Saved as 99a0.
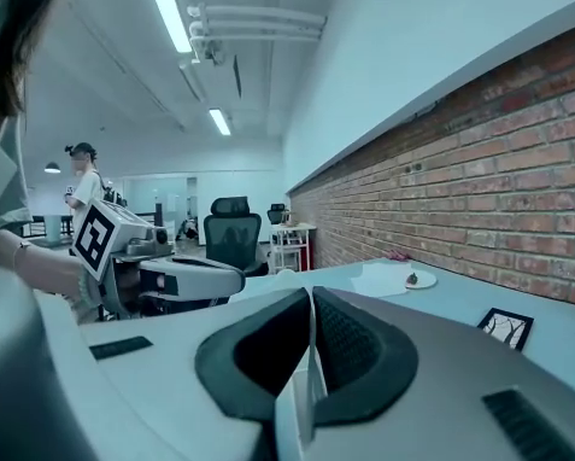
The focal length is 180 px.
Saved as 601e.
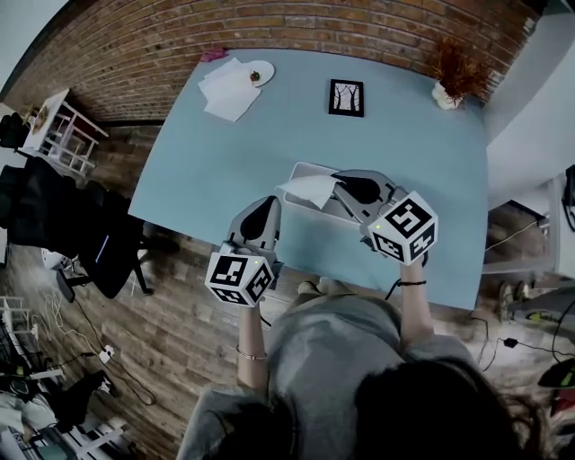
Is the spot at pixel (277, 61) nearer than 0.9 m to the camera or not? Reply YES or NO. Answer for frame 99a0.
NO
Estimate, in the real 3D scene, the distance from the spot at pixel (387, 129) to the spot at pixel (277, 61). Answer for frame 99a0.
2.3 m
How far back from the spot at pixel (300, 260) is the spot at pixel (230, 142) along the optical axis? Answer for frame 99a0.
1.7 m
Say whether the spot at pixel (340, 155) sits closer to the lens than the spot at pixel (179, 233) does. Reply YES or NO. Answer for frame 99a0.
YES
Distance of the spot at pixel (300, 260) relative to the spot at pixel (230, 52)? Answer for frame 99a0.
3.1 m
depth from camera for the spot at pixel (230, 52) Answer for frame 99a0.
1.7 m
